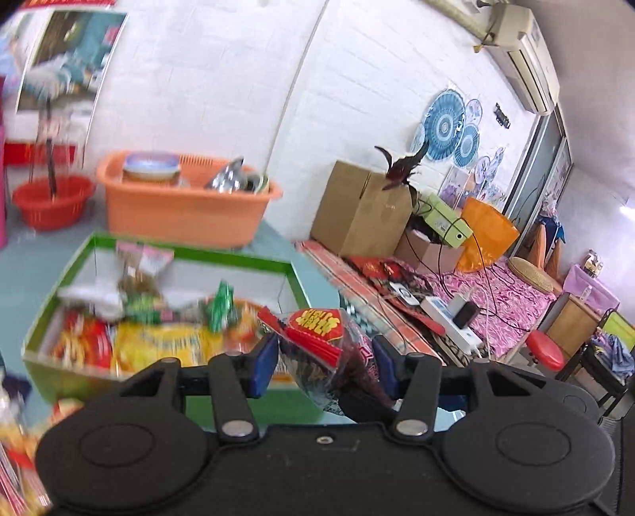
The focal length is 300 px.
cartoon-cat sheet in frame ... NO
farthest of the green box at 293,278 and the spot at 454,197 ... spot at 454,197
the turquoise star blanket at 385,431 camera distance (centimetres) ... not visible
